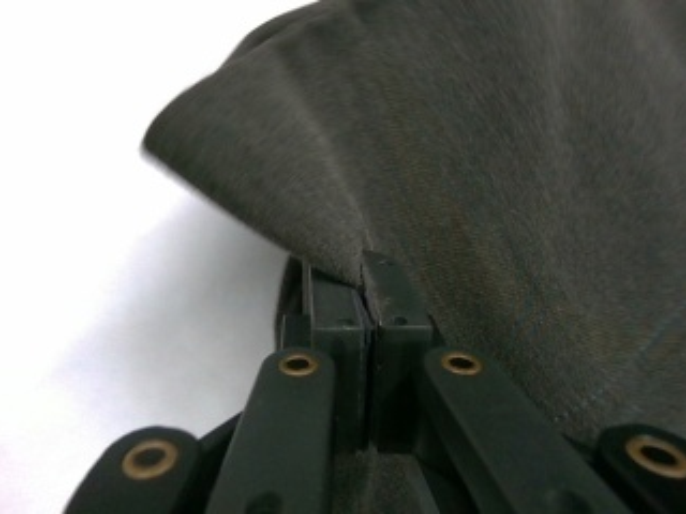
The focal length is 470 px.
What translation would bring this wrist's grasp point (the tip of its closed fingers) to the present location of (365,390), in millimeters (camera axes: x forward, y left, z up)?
(-28, -2, -17)

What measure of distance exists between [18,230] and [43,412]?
0.067 meters

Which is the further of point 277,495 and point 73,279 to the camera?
point 73,279

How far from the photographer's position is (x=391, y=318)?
82 mm

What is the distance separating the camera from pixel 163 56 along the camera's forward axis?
0.214m

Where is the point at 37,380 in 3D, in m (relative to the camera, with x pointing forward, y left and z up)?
(0.151, 0.104, -0.042)

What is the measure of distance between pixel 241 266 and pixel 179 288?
0.088ft

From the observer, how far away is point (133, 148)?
0.633ft

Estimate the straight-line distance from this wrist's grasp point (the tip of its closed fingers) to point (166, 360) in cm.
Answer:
9.2

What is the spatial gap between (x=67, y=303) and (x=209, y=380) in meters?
0.059

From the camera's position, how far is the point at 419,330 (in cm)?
8.0

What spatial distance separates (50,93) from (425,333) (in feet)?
0.631

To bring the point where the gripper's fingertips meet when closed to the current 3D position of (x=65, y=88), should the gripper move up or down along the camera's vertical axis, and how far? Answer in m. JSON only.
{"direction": "up", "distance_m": 0.080}

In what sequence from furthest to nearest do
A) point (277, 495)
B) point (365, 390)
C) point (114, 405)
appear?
point (114, 405) > point (365, 390) > point (277, 495)

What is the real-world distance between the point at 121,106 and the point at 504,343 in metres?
0.185

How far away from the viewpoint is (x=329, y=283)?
3.73 inches

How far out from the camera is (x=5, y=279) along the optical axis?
157mm

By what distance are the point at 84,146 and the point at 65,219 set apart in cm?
3.4

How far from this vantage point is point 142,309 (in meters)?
0.172

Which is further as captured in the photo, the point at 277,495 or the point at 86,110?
the point at 86,110

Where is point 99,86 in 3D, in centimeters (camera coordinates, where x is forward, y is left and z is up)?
(19.7, 10.7, 7.5)

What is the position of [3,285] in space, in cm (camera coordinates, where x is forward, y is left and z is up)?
(15.6, 12.0, -1.0)

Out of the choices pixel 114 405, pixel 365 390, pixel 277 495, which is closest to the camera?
pixel 277 495

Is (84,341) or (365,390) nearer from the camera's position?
(365,390)

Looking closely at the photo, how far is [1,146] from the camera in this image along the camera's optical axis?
0.172m

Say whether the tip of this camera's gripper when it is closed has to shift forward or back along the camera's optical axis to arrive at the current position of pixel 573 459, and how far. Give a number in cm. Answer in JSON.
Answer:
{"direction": "back", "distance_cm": 6.0}

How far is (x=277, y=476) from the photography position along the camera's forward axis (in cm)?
5.0
